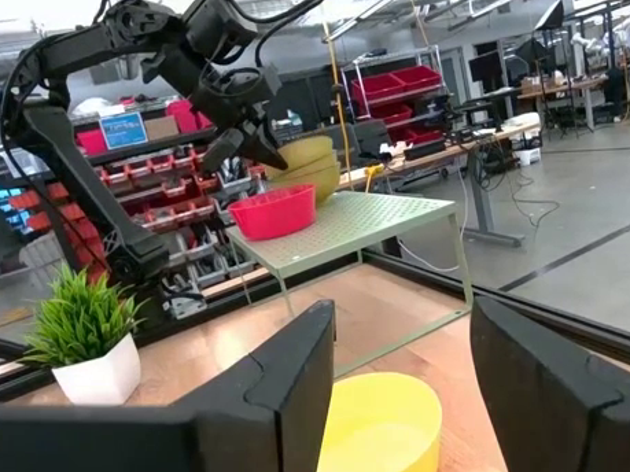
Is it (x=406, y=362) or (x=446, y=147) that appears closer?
(x=406, y=362)

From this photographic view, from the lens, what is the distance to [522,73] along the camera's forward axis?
14.141 ft

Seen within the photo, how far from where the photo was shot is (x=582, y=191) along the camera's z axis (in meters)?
3.19

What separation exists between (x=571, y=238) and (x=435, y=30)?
2876mm

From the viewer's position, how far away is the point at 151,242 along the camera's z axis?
721mm

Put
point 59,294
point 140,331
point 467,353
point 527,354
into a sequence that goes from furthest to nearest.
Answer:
1. point 140,331
2. point 59,294
3. point 467,353
4. point 527,354

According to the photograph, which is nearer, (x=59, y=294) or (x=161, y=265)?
(x=59, y=294)

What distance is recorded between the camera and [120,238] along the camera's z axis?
685 mm

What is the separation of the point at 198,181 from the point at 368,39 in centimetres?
298.7

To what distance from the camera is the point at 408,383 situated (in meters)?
0.35

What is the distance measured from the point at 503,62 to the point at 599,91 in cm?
116.1

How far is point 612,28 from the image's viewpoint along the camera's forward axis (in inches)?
159.78

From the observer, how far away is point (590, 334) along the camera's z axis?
0.39m

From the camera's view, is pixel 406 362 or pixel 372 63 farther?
pixel 372 63

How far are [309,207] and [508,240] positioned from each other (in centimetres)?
247.3

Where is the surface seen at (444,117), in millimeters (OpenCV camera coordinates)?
(968, -888, 3259)

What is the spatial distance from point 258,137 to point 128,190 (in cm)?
180.5

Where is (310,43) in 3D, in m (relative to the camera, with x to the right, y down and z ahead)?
(-0.031, -1.853, 4.298)

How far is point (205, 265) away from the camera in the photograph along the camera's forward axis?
2378 mm

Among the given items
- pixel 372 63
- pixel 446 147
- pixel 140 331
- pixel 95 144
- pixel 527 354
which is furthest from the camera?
pixel 372 63

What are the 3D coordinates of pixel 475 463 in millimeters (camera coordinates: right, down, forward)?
(116, 164, 309)

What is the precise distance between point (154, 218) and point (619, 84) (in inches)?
180.02

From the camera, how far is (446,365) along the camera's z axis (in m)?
0.43
